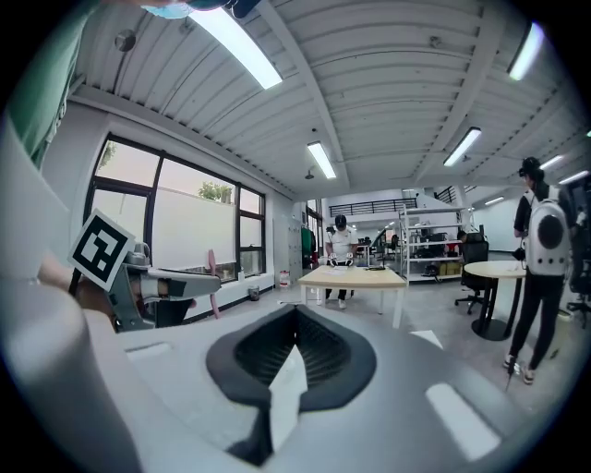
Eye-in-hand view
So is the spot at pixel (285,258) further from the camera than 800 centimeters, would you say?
No.
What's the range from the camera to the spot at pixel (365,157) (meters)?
Approximately 2.427 meters.
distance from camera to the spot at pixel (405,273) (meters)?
Approximately 3.197 meters.
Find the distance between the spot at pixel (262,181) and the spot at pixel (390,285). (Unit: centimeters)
Approximately 320.3 centimeters.
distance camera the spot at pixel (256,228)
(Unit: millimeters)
Approximately 3483 millimeters.
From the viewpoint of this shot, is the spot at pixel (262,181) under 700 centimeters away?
Yes.
